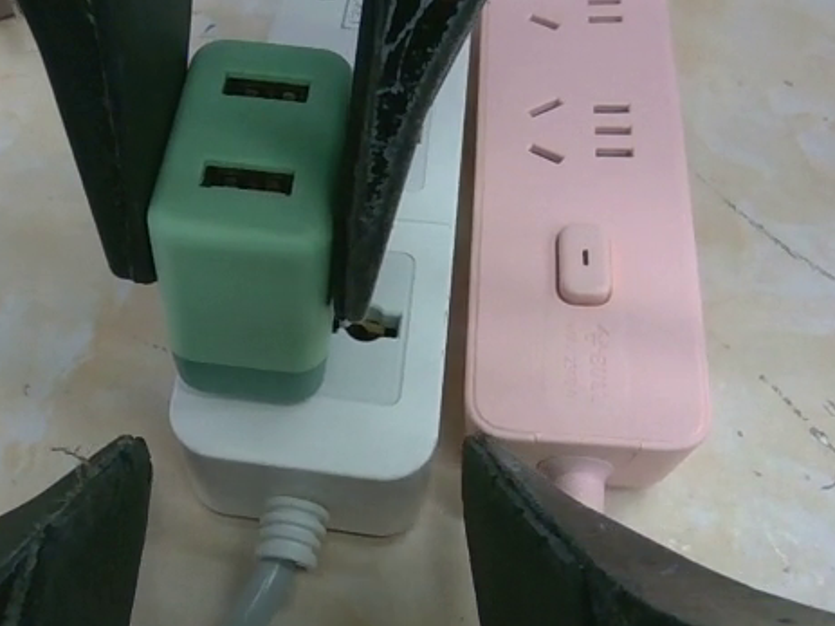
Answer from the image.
If the camera faces along -z, as in OpenGL, which would have the larger z coordinate, the pink power strip at (590, 197) or the plug? Format: JSON
Answer: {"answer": "the plug"}
If a tool must reach the pink power strip at (590, 197) from the side facing the white strip at (320, 432), is that left or right, from the camera's view? Format: JSON
Answer: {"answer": "left"}
Sweeping your gaze down the frame from its upper edge, which would you notice first, the plug or the white strip at (320, 432)? Format: JSON
Answer: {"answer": "the plug"}
If something moved straight from the lens to each object at the same pace, which trip, to the plug or the pink power strip at (590, 197), would be slower? Format: JSON
Answer: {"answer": "the pink power strip"}
If a box is put right beside the pink power strip at (590, 197) on its right-hand side in the picture, is it horizontally closer to the plug than the pink power strip at (590, 197) is? Format: JSON
Answer: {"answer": "no"}
If the plug were pushed directly away from the centre of the photo, which way would it move in the image, left or right? Format: JSON
Answer: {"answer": "left"}
